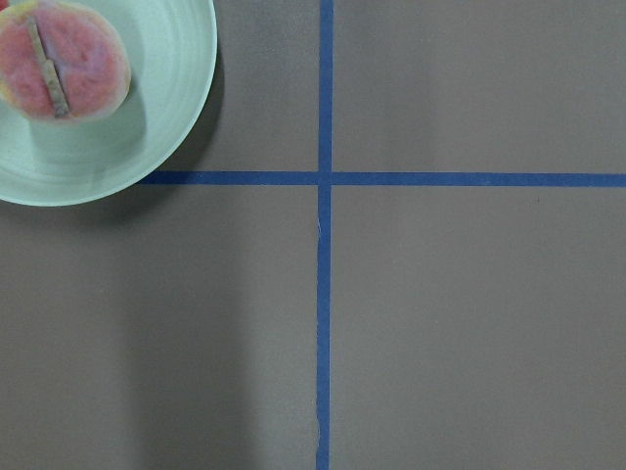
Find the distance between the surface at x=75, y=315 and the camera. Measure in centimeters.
34.1 cm

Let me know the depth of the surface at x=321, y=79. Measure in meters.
0.343 m

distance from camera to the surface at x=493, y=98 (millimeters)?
349 mm

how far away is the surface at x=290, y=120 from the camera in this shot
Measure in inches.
13.5 in

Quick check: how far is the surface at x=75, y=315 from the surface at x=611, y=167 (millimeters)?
430 mm

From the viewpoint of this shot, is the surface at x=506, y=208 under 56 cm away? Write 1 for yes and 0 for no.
1

